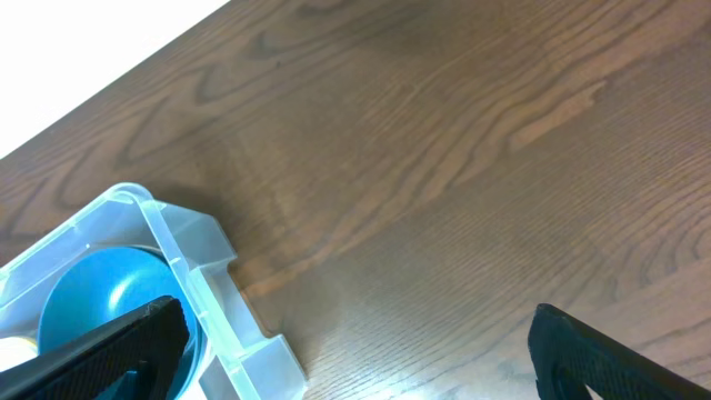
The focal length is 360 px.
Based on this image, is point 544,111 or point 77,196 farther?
point 77,196

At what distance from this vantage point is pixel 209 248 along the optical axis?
1.258 feet

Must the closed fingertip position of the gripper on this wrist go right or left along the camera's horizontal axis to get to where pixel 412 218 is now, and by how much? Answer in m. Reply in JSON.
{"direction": "right", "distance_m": 0.067}

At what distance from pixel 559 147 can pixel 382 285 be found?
0.238m

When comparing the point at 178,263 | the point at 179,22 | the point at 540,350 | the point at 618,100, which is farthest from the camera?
the point at 179,22

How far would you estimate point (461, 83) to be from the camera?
0.401 meters

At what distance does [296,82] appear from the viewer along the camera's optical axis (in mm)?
437

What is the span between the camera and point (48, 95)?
468 mm

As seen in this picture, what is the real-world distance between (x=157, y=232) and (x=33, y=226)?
327 millimetres

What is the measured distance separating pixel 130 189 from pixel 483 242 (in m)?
0.347

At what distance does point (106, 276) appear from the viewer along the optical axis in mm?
379

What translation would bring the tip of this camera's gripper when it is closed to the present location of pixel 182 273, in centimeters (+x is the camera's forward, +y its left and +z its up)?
(21.0, 14.4, -2.9)

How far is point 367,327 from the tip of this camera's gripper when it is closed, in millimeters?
323

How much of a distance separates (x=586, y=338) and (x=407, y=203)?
33.2cm

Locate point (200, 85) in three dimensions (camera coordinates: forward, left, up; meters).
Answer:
(0.461, 0.195, 0.146)

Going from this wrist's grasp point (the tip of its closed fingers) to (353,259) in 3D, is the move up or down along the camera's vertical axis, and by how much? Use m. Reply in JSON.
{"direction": "down", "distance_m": 0.034}

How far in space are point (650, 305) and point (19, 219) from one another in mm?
772

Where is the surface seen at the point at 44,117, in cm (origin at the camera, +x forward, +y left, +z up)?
(49.2, 42.3, 11.2)

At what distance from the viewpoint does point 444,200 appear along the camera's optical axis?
394 millimetres

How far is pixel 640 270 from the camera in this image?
1.162ft

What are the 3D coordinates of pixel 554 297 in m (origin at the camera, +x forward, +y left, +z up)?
(0.366, -0.207, -0.101)

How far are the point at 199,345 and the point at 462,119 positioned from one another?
0.353 metres

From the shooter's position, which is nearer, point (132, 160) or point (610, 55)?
point (610, 55)

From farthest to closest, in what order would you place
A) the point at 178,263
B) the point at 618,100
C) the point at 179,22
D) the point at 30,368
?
the point at 179,22 > the point at 618,100 > the point at 178,263 > the point at 30,368

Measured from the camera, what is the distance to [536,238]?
37.4cm

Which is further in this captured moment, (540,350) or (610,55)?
(610,55)

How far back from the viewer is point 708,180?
0.349m
